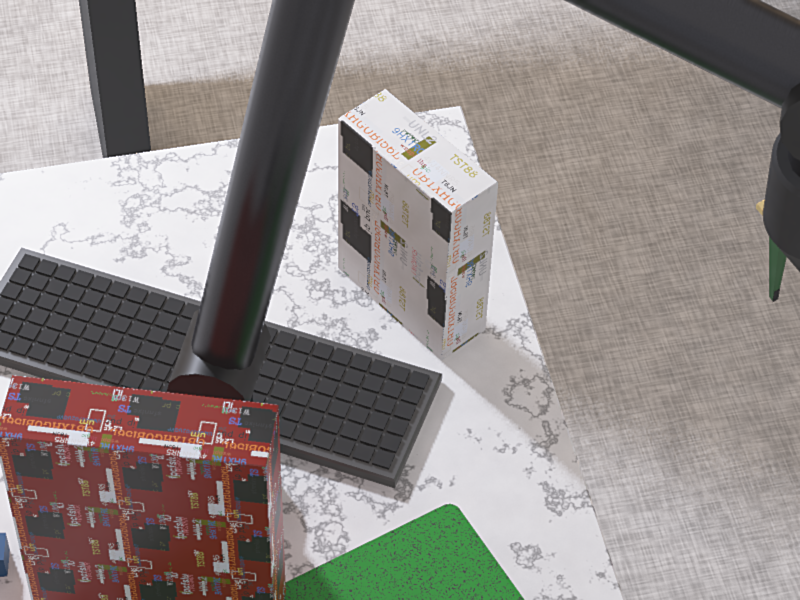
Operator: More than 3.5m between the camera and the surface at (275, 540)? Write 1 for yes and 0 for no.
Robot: 0
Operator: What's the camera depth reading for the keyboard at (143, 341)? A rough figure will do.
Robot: About 2.0m from the camera.
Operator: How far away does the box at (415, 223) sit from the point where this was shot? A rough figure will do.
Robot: Close to 1.9m.
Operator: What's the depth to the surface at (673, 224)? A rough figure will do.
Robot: I'd estimate 3.1m.
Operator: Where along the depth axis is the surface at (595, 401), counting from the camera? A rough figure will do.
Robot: 2.9m, roughly.
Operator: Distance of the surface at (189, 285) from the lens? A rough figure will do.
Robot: The depth is 2.0m.
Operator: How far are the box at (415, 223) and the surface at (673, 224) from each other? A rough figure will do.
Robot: 1.3m or so.
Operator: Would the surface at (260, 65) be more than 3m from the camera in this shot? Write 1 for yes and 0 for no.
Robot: 0
